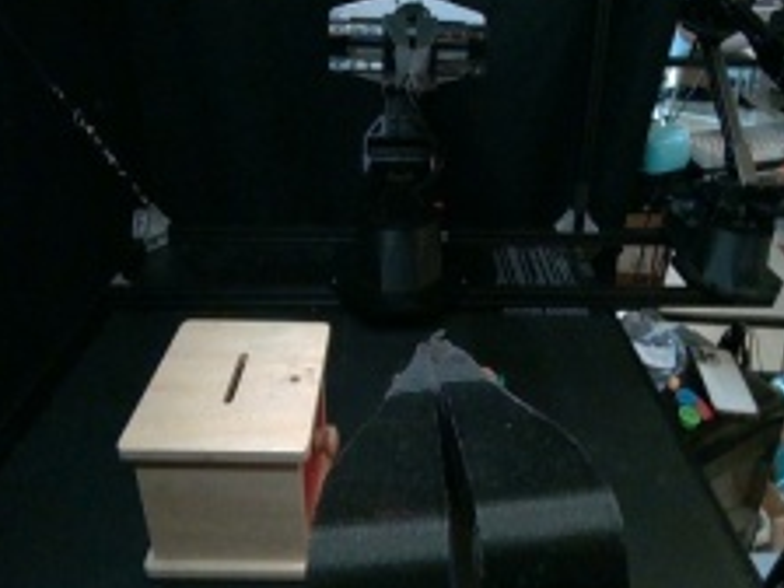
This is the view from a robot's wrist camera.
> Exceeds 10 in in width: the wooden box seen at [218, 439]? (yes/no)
No.
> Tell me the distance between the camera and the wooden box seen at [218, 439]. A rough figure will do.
16 in from the camera.
